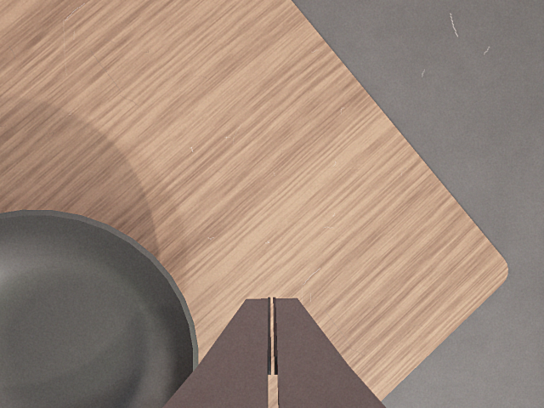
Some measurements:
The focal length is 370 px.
Question: Compute the displacement from the fingertips to the bowl at (87,317) in the end-effector frame. I need it in cm. Answer in a sentence.
Answer: The TCP reaches the bowl at (87,317) after a tool-frame translation of 11.5 cm to the left, 7.8 cm down and 8.4 cm forward.

Question: how much do we shift the wrist sideways to center the fingers on pixel (332,211)
I need it in cm. Answer in a sentence.
Answer: The horizontal offset in the image from the tool tip to pixel (332,211) is 4.3 cm to the right.

Question: is the gripper right of pixel (21,87)
Answer: Yes

Question: Can you tell me the distance from the gripper's fingers to pixel (180,163)? I need it in cm. Answer in a sentence.
Answer: The Euclidean distance from the gripper fingertips to pixel (180,163) is 14.2 cm.

Question: How far must the jaws travel forward to reach the level of pixel (332,211)? I need it in cm. Answer in a sentence.
Answer: For the fingertips to be even with pixel (332,211), the arm must advance 12.7 cm.

